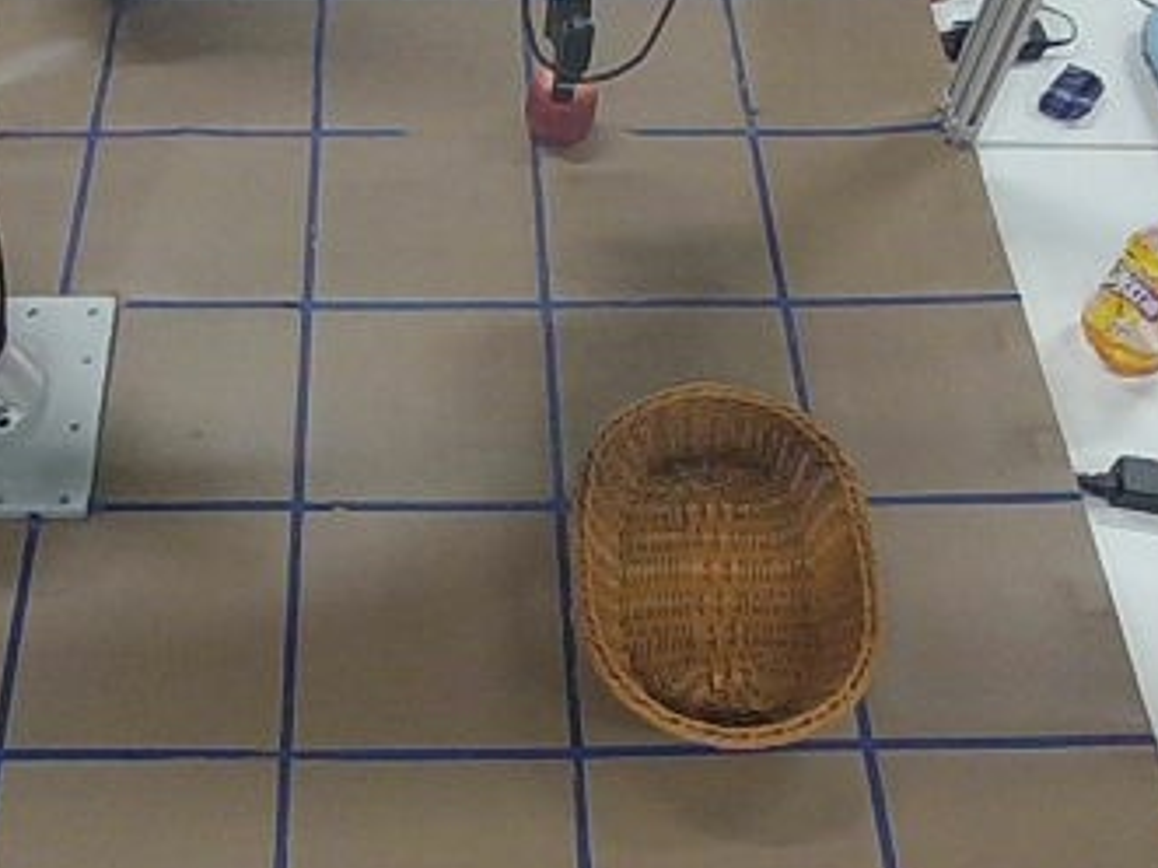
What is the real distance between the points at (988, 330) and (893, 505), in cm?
23.8
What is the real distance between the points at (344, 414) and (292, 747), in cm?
34.1
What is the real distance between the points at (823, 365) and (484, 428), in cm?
34.0
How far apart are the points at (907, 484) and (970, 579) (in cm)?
10.6
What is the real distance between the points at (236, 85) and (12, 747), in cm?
80.1
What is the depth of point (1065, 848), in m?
1.016
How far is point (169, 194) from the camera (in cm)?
137.1
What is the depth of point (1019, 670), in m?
1.089
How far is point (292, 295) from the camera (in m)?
1.305
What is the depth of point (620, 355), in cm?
126.6
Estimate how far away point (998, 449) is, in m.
1.201
